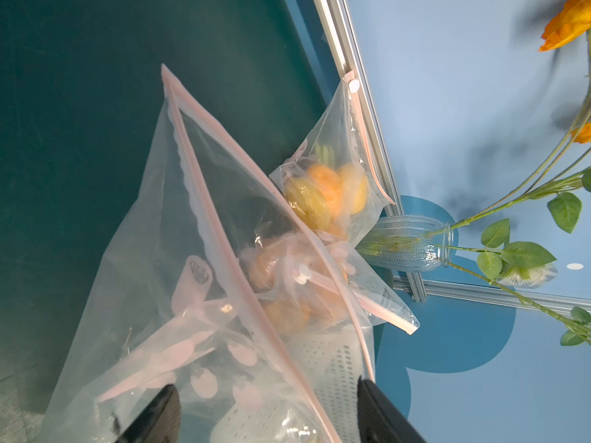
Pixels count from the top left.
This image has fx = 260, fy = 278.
Identify the one closer to the camera: the point at 362,417 or the point at 128,18.
the point at 362,417

Going by depth from the camera, is the point at 96,161 the nearer one relative to the point at 395,352? (yes/no)
yes

Depth to the point at 108,247, please.
around 0.201 m

How far back from the lens is the point at 82,261?
around 0.187 m

Depth to the point at 105,61, please.
around 0.197 m

Distance of the point at 105,61 relative to the point at 395,352?
around 0.864 m

dist the point at 82,261 to the point at 362,417?
around 0.220 m

